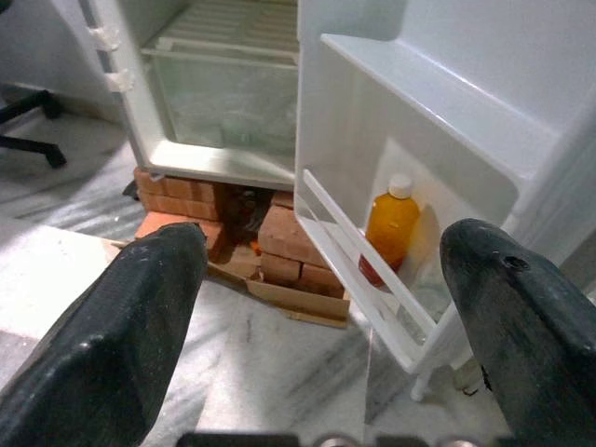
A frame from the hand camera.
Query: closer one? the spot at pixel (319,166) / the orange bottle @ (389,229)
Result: The closer one is the orange bottle @ (389,229).
